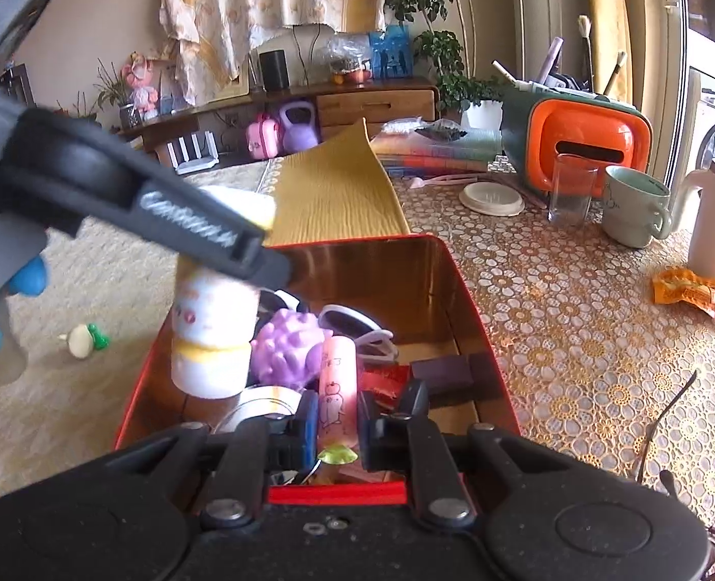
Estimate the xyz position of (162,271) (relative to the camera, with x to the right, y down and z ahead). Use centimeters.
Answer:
(-21.3, -2.3, 37.9)

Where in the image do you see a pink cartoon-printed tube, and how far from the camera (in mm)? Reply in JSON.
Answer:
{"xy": [338, 392], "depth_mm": 132}

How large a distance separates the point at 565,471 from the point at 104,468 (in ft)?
0.30

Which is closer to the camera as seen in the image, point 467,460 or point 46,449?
point 467,460

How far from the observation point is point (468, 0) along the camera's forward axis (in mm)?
1268

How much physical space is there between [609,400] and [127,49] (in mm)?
2453

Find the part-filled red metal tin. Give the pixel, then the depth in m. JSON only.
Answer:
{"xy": [469, 320], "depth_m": 0.212}

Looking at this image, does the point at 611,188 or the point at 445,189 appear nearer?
the point at 611,188

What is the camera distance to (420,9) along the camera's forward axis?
52.31 inches

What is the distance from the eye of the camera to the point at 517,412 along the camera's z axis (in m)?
0.22

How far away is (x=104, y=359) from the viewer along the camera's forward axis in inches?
10.83

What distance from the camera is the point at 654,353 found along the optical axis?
23.5cm

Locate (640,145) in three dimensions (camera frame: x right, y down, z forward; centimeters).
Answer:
(36.4, -19.0, 35.9)

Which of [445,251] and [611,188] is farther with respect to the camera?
[611,188]

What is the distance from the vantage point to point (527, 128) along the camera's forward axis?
386 mm

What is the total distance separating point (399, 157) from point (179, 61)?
1677mm

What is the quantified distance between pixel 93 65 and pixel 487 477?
8.563 ft

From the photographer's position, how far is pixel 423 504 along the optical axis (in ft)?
0.18

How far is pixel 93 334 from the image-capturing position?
0.28m
